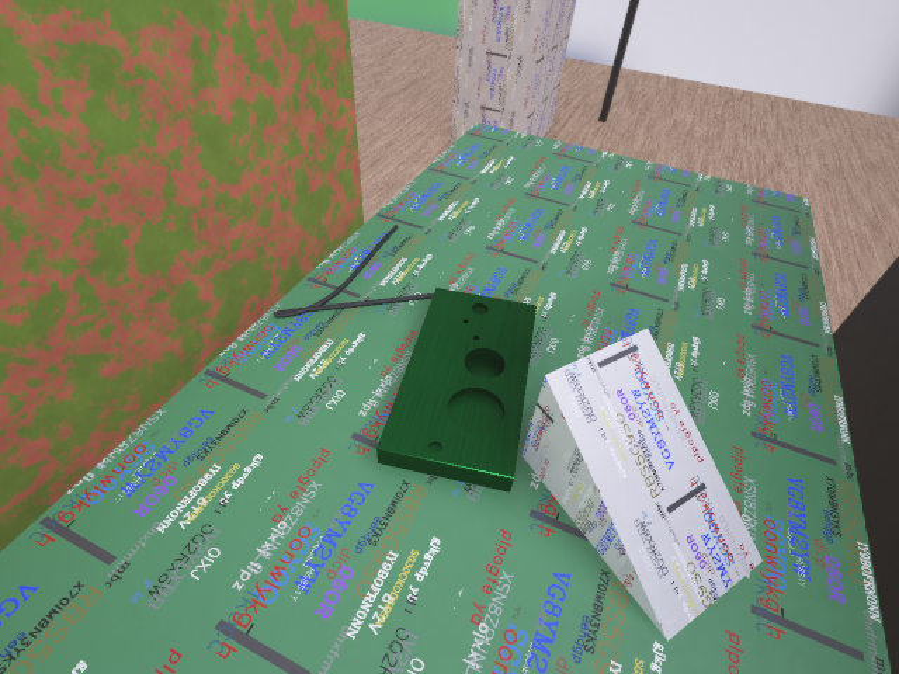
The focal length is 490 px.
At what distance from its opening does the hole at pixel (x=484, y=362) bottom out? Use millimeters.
16
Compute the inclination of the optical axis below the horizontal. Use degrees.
45
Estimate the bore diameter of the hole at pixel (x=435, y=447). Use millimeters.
11
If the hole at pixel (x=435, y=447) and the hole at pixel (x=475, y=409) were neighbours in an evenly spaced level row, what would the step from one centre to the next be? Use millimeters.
52
